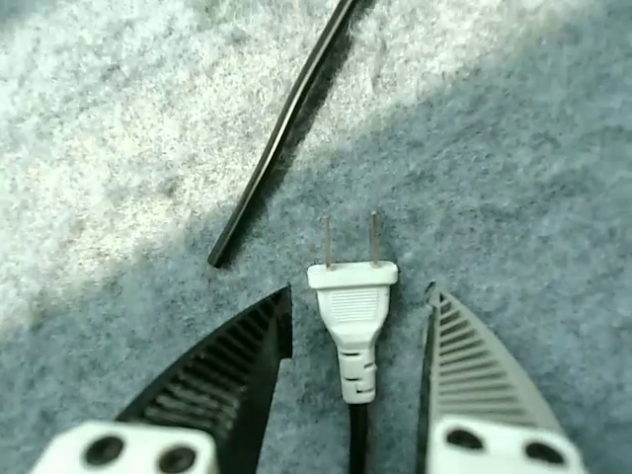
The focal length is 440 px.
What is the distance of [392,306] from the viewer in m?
0.13

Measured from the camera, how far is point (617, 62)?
0.12 m

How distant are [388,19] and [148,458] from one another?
119 millimetres

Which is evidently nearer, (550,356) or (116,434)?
(116,434)

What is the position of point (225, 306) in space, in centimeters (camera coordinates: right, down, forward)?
(-2.6, 2.0, 13.1)

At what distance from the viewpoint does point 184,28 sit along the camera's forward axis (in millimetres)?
129

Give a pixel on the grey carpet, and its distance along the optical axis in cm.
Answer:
(513,148), 12.4 cm

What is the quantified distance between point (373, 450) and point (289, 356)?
39mm

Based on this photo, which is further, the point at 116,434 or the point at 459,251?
the point at 459,251

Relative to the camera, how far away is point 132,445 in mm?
71

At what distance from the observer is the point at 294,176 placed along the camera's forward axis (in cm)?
12.8

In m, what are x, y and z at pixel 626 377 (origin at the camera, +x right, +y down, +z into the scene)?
(0.087, 0.039, 0.125)

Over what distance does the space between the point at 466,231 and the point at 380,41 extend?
5.8cm

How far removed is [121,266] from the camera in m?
0.13

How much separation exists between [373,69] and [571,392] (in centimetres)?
10.7

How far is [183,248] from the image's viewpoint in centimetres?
13.1

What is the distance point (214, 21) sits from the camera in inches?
5.05
